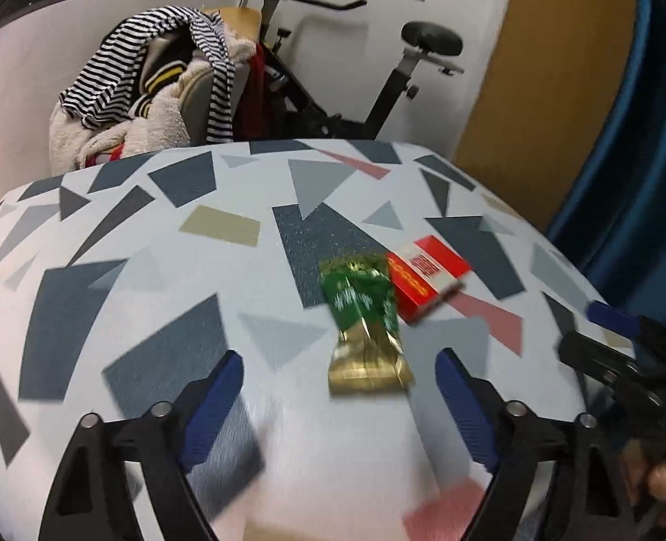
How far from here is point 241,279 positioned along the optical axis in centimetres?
22.5

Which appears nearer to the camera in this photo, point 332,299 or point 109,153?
point 332,299

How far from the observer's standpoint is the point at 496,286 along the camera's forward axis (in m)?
0.271

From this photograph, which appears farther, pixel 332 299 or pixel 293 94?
pixel 293 94

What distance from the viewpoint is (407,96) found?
78.9 cm

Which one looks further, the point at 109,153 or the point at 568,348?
the point at 109,153

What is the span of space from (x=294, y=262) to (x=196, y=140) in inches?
18.79

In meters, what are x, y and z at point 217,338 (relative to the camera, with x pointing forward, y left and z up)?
(0.184, 0.082, -0.048)

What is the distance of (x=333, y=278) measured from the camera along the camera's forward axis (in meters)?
0.210

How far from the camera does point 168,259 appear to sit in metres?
0.226

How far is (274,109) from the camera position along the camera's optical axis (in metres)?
0.937

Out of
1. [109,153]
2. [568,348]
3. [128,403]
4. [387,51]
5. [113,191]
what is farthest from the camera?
[387,51]

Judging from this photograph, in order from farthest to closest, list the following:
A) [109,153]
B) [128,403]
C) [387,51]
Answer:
[387,51] > [109,153] > [128,403]

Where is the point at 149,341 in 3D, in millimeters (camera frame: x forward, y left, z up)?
(169, 134, -51)

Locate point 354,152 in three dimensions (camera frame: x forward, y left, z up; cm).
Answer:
(45.9, -3.6, 20.4)

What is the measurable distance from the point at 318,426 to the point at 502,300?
0.222 m

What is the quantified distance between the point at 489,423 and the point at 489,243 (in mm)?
318

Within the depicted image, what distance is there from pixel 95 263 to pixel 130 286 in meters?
0.064

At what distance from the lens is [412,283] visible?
0.714ft

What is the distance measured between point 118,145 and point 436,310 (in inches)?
29.78

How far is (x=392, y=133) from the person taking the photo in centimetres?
110.8

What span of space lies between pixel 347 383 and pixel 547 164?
641mm

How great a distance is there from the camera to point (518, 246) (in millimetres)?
342
